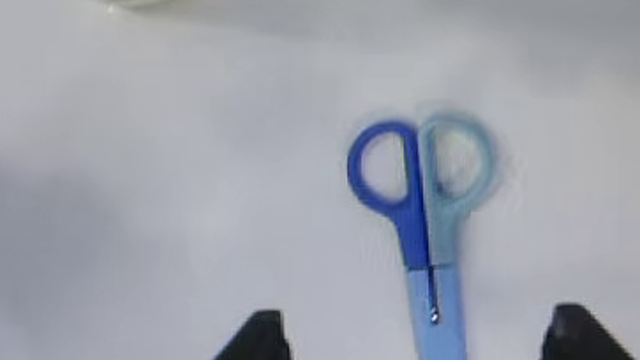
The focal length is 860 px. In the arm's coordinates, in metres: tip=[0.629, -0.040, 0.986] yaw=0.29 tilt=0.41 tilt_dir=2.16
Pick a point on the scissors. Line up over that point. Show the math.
Scissors: pixel (431, 272)
Where the gripper would land: (467, 200)
Gap right in the image ≈ -0.013 m
Gap up in the image ≈ -0.025 m
Image right, in the arm's axes = (cos(yaw), sin(yaw)) = (cos(0.29), sin(0.29)) = (0.958, 0.286)
Image up, in the arm's axes = (-sin(yaw), cos(yaw)) = (-0.286, 0.958)
Move = gap right * image right + gap up * image up = -0.013 * (0.958, 0.286) + (-0.025) * (-0.286, 0.958) = (-0.005, -0.028) m
Target = tip + move = (0.629, -0.040) + (-0.005, -0.028) = (0.624, -0.068) m
Length of the move = sqrt((-0.005)^2 + (-0.028)^2) = 0.028 m
Lined up before the move (within 0.02 m)? 0.028 >= 0.02, so no
